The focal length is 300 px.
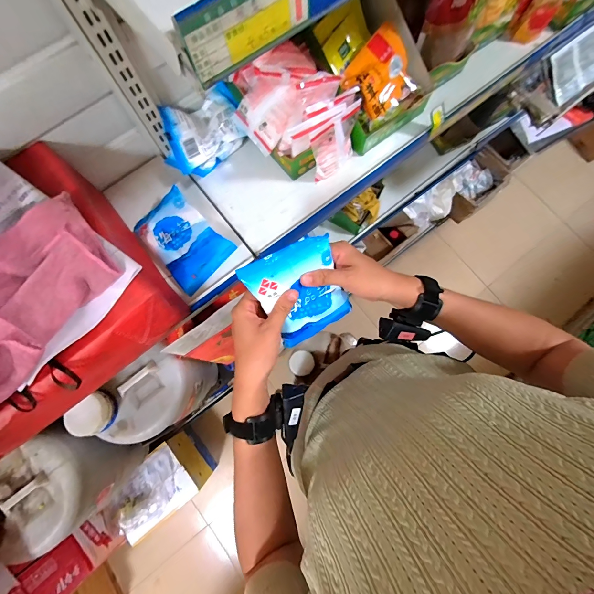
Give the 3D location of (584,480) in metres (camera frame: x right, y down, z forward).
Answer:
(0.182, 0.116, 0.189)

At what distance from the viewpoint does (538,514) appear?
18.6 cm

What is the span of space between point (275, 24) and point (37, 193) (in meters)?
0.390

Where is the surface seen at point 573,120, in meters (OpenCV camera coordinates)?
(1.211, -0.772, 1.306)

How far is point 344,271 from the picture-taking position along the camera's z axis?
0.362 m

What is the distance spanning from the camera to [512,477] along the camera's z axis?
0.208 m

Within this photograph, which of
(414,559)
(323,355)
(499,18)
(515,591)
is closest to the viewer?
(515,591)

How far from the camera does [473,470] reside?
224mm

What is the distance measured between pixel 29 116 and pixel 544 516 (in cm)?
72.0

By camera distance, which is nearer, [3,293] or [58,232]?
[3,293]

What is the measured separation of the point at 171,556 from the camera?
1332 mm

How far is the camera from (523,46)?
63.0 cm

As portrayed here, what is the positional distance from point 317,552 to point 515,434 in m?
0.182

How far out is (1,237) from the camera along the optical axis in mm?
376

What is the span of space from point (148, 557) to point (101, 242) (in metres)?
1.551

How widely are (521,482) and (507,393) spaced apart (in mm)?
75

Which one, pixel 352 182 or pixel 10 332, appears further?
pixel 352 182

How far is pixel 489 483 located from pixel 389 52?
62.3 cm

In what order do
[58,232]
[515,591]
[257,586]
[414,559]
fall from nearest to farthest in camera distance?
1. [515,591]
2. [414,559]
3. [257,586]
4. [58,232]

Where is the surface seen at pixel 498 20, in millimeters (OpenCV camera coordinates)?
(372, -510, 551)

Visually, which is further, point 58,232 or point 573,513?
point 58,232

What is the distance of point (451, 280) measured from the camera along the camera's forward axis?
166.1 cm

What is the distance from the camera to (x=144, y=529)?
1.062 metres
